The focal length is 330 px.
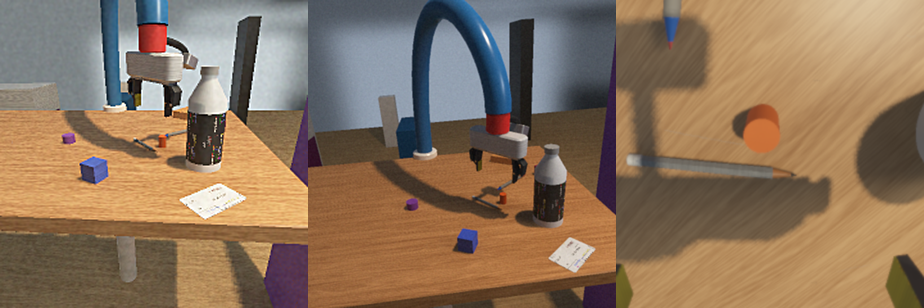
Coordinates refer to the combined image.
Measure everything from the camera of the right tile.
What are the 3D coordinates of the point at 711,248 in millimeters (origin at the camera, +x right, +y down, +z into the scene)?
(-40, 65, 216)

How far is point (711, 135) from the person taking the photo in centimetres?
18.3

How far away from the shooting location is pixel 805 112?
0.581 feet

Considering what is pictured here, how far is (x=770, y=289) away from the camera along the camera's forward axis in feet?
0.76

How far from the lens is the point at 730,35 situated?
160 mm

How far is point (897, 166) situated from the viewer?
0.19 m

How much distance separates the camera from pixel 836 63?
0.545 feet

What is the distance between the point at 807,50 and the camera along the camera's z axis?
163 mm

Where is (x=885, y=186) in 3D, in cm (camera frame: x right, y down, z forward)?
(7.2, 2.1, 19.6)

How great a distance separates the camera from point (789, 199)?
0.20m

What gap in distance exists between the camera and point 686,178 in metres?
0.19

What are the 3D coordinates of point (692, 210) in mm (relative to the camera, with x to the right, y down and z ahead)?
(-50, 36, 203)
